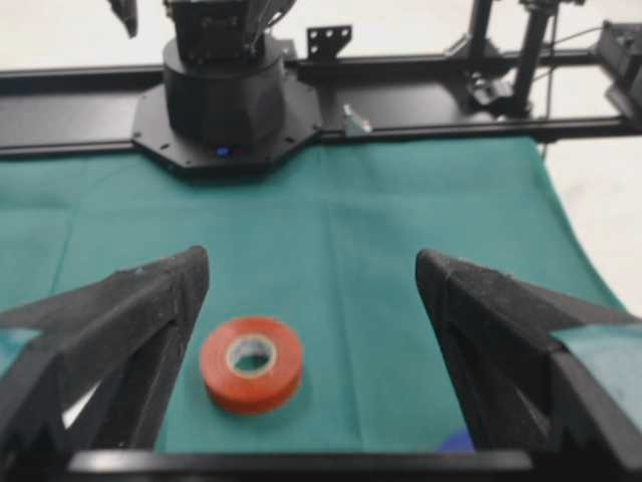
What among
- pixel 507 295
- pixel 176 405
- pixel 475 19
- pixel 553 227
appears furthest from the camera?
pixel 475 19

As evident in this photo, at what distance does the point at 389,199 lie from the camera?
64.9cm

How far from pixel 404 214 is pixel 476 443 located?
20.10 inches

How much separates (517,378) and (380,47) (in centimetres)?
230.6

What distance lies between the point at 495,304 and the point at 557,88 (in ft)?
2.665

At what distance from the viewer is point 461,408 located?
0.448ft

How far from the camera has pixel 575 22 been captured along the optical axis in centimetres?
163.0

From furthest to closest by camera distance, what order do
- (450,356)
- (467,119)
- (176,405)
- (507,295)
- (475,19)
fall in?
1. (475,19)
2. (467,119)
3. (176,405)
4. (450,356)
5. (507,295)

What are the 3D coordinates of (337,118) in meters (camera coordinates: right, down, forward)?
(0.031, -0.142, 0.769)

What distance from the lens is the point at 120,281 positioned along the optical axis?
5.11 inches

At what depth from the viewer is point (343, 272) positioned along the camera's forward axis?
569mm

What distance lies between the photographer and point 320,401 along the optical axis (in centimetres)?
46.9

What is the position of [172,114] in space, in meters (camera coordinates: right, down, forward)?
(-0.152, -0.132, 0.693)

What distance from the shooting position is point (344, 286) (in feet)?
1.824

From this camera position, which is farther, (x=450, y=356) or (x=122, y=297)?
(x=450, y=356)

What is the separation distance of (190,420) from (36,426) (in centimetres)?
38.3

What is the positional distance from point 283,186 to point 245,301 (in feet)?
0.538

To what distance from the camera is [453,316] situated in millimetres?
140

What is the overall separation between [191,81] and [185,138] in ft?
0.221

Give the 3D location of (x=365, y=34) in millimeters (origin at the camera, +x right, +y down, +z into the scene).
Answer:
(200, -752, 2376)

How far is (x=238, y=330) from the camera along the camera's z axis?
495 mm

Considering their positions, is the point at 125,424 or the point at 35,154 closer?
the point at 125,424

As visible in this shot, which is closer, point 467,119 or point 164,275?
point 164,275
